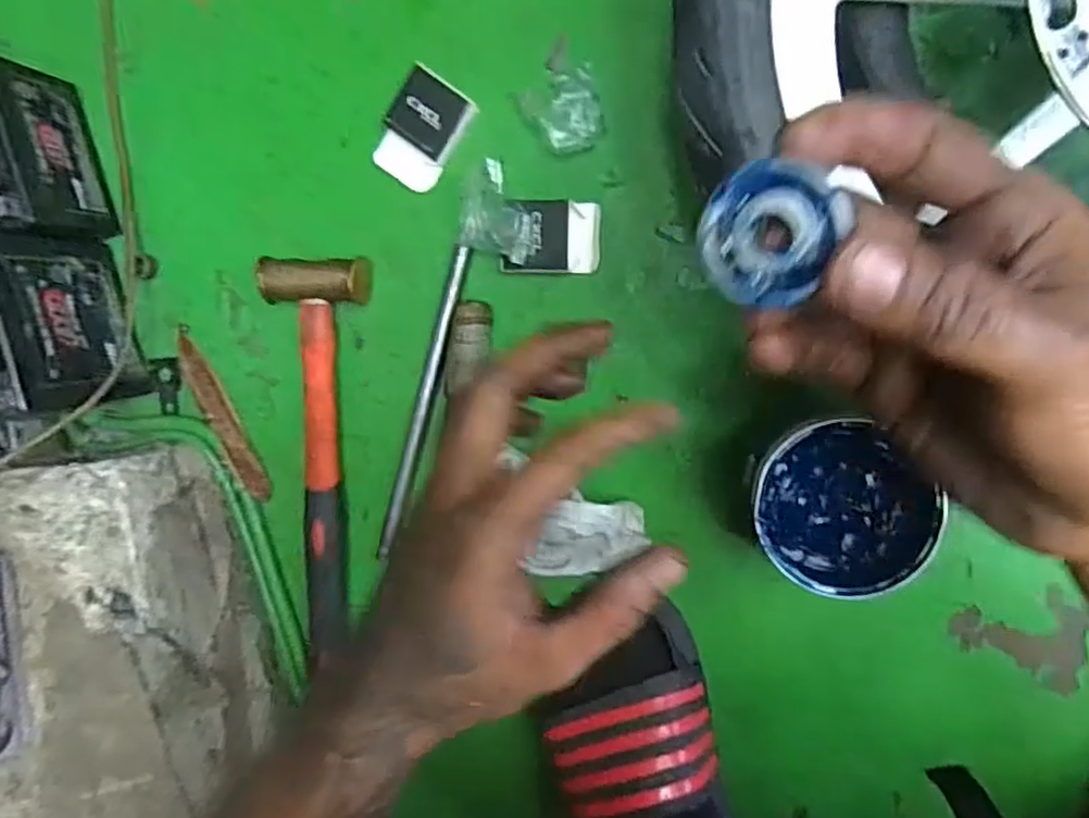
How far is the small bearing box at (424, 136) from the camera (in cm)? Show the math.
Edge pixels: (446, 81), (393, 178)
Actual size ≈ 7.4 cm
Size in pixels = √((446 − 393)² + (178 − 81)²) = 111 px
Focal length ≈ 710 px
Distance = focal length × actual size / size in pixels = 710 × 7.4 / 111 = 47.3 cm
